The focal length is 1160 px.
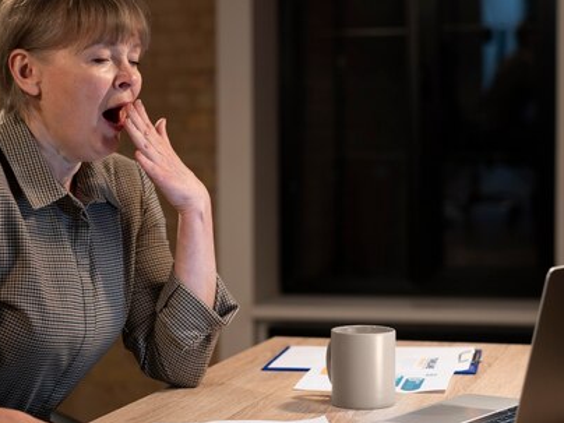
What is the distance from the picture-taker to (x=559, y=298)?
4.45 ft

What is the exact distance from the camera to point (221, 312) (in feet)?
6.91

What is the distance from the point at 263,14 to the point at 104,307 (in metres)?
2.50

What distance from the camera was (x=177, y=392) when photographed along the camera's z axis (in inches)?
75.1

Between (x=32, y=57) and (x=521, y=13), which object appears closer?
(x=32, y=57)

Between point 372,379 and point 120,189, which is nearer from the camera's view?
point 372,379

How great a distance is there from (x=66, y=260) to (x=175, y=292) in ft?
0.73

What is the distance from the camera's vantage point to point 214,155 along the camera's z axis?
4384 millimetres

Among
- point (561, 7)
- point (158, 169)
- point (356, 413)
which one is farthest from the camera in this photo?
point (561, 7)

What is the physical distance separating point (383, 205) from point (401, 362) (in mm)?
2365

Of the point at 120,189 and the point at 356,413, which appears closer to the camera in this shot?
the point at 356,413

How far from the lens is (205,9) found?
4.37 m

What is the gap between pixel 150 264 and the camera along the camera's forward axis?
2100 millimetres

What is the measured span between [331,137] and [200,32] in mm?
640

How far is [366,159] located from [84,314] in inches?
104

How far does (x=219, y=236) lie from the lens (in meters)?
4.26

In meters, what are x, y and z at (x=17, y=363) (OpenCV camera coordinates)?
(-0.43, 0.25, 1.87)

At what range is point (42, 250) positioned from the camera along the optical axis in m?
1.86

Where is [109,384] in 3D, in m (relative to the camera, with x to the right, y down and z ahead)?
(-0.68, 0.68, 4.52)

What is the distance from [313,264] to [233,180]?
532 mm

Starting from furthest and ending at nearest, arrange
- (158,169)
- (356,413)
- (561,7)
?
(561,7) → (158,169) → (356,413)

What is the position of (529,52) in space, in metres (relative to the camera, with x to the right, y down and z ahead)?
(0.91, -0.59, 4.28)

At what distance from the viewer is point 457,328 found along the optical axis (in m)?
4.16
